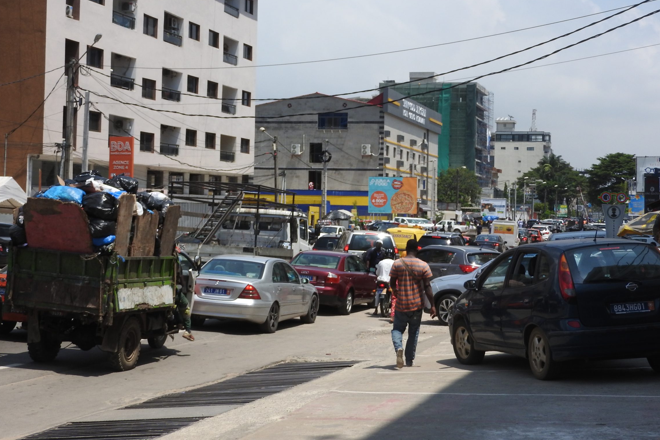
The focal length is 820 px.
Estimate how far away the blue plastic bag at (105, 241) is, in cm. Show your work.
Edges: (92, 242), (115, 238)
Actual span: about 30.2 cm
Apparent span = sqrt((115 - 92)^2 + (242 - 238)^2) = 23 px
Distance from the camera = focal length * actual span / apparent span = 820 * 30.2 / 23 = 1076.7 cm
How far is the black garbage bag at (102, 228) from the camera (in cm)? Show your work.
Edges: (89, 227), (116, 227)
Actual span: about 34.4 cm
Apparent span = 116 - 89 = 27 px
Distance from the camera = focal length * actual span / apparent span = 820 * 34.4 / 27 = 1044.7 cm
